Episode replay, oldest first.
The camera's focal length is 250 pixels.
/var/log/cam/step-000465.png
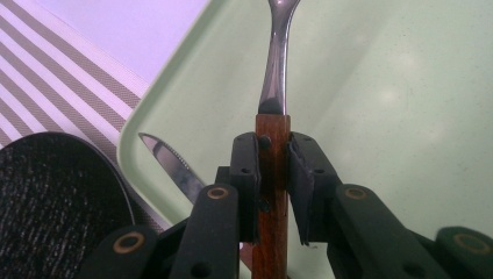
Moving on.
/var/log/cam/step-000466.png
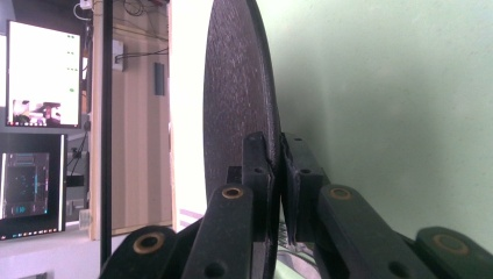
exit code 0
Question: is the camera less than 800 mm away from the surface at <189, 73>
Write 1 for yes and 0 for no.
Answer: 1

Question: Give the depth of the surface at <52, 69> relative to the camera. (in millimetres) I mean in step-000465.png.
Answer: 253

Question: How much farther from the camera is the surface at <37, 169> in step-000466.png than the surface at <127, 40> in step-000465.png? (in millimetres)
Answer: 1305

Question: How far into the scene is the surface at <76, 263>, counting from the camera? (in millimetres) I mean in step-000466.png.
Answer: 1218

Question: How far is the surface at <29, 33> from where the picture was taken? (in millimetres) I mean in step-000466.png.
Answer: 1496

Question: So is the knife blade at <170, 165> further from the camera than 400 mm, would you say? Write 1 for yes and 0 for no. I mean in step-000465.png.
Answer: 0

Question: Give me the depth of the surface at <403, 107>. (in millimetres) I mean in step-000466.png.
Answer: 157

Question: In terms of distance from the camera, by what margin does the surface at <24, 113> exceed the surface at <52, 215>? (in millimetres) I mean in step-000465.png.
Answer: 44

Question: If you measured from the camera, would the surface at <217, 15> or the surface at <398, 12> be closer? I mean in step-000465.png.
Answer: surface at <398, 12>

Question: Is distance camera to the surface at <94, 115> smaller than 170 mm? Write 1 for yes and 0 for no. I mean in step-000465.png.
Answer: 0

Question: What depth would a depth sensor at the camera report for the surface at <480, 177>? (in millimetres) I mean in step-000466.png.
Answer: 126

